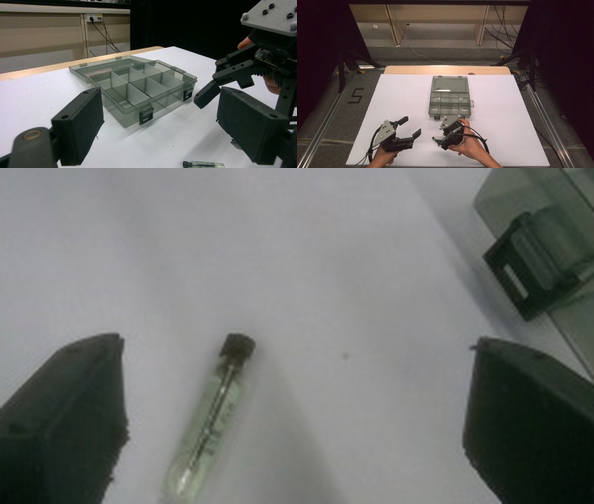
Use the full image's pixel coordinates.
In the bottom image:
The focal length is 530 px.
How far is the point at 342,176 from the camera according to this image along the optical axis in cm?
19.9

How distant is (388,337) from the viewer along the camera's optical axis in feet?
0.572

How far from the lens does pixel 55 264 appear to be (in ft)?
0.564

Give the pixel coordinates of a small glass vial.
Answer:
[210,420]

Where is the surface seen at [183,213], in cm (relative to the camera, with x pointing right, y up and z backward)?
(-4.0, 4.4, -18.5)

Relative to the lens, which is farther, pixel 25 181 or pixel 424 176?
pixel 424 176

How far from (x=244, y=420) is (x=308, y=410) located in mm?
19

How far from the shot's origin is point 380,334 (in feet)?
0.572

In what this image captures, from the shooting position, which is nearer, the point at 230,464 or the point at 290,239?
the point at 230,464

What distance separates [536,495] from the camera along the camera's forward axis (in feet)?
0.272

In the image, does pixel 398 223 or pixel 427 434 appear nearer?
pixel 427 434

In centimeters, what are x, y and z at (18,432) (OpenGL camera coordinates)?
(-3.5, -1.2, -6.4)

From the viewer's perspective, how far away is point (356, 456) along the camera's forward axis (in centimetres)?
15.7

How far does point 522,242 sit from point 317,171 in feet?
0.249

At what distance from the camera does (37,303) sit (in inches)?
6.52

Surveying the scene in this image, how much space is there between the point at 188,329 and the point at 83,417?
94 millimetres

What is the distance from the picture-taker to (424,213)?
0.196 meters

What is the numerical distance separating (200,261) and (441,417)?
0.092 meters
